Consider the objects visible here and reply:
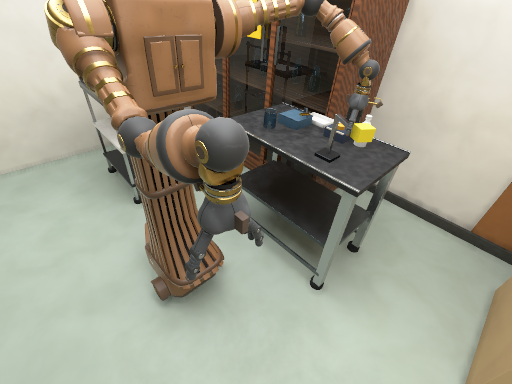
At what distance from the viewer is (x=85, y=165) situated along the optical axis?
8.724ft

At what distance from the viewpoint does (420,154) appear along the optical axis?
219.5 centimetres

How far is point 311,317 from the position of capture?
5.062ft

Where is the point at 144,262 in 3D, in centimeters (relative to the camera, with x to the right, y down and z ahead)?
(-77.5, 49.0, 177.4)

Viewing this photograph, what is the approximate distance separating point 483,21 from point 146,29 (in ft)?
6.847

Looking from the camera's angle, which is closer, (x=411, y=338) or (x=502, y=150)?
(x=411, y=338)

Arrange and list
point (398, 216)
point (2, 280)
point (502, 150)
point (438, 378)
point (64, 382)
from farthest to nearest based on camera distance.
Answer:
point (398, 216), point (502, 150), point (2, 280), point (438, 378), point (64, 382)

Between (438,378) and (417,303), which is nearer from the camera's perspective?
(438,378)

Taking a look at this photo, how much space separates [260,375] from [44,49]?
3022mm

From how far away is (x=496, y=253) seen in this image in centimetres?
200.9

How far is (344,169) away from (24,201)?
2585 millimetres

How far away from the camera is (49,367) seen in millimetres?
1261

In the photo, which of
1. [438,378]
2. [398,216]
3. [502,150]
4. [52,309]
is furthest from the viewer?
[398,216]

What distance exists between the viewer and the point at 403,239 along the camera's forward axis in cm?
211.0

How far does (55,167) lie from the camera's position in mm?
2597

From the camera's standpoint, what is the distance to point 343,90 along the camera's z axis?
1.757 metres

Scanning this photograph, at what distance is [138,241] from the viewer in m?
1.916

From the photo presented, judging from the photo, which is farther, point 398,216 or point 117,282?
point 398,216

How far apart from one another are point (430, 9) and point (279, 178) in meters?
1.586

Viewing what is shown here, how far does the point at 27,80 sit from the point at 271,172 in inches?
90.74

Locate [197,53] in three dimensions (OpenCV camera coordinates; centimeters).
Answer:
(-19.1, -45.2, 83.3)

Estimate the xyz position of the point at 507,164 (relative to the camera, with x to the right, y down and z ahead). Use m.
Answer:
(1.783, -0.195, 1.810)

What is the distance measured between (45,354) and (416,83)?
297.7 centimetres
